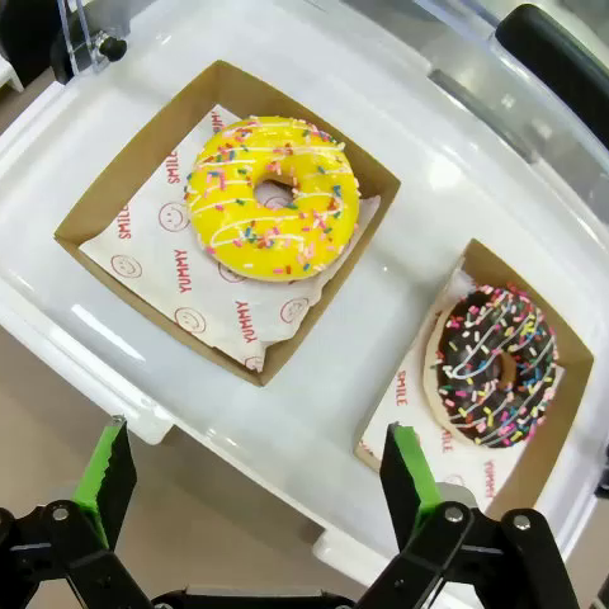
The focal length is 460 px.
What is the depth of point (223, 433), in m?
0.242
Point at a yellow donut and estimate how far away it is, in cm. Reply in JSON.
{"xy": [287, 244], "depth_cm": 22.5}
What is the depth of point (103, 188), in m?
0.230
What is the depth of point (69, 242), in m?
0.227
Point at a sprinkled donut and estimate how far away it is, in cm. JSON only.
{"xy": [490, 364], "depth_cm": 22.4}
